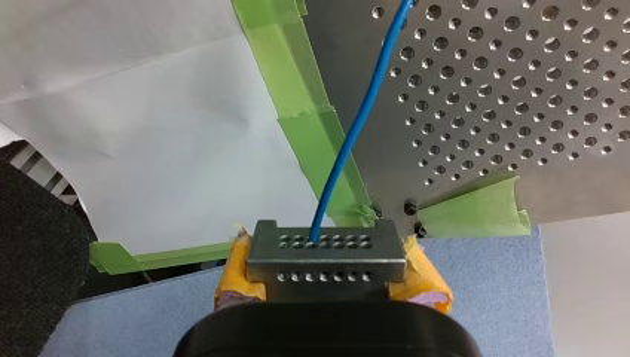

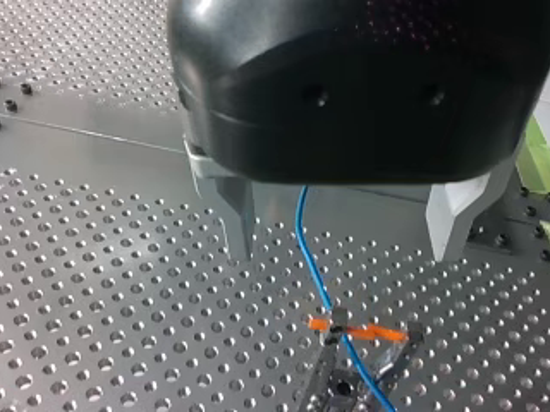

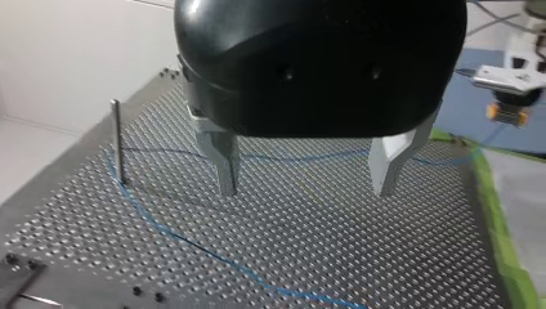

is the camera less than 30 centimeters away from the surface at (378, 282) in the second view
nope
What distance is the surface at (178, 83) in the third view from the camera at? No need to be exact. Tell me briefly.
Roughly 101 centimeters.
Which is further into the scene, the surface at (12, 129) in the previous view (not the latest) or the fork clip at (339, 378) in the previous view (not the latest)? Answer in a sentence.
The farther one is the surface at (12, 129) in the previous view (not the latest).
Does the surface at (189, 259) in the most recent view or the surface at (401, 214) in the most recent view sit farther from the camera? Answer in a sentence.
It's the surface at (401, 214) in the most recent view.
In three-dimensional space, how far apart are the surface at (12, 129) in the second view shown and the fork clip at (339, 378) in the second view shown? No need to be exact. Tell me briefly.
39 centimeters
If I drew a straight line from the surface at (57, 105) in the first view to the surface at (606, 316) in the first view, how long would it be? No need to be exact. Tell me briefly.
Best guess: 71 centimeters.
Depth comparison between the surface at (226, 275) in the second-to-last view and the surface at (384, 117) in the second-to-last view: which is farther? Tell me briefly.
The surface at (226, 275) in the second-to-last view, I'd say.
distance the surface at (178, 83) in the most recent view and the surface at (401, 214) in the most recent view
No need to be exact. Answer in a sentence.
I'd say 64 centimeters.
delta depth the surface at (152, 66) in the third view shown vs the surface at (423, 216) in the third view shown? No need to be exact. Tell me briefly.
Just about 85 centimeters.
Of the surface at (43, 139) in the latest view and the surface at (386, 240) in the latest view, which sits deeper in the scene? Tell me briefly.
The surface at (43, 139) in the latest view, by depth.
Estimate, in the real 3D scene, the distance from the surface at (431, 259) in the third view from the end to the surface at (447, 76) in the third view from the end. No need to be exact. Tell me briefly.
About 21 centimeters.
